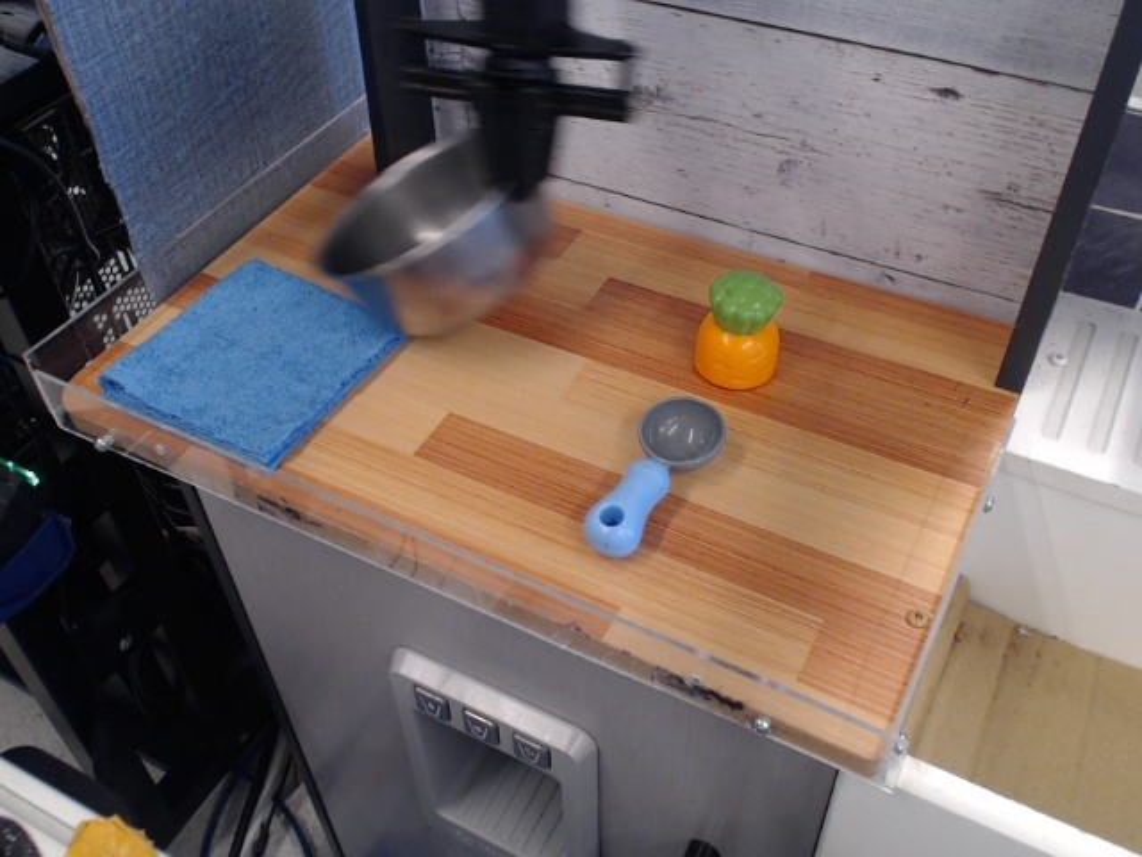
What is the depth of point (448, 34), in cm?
45.5
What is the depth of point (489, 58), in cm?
46.6
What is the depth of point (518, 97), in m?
0.452
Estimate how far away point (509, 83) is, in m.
0.461
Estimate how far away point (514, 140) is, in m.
0.487
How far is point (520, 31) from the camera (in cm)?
44.0
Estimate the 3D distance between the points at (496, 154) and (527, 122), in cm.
2.3
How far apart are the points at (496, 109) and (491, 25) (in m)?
0.034
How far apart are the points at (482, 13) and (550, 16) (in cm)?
2.8
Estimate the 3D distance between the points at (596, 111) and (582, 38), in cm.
3.2
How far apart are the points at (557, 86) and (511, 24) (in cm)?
3.1
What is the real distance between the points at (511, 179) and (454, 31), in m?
0.068
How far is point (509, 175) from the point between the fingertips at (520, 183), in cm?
0.6
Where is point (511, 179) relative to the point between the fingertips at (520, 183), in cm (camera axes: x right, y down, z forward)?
-0.4, -0.2, 0.4
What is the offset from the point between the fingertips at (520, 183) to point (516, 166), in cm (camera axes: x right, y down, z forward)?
-0.2, -0.9, 0.6
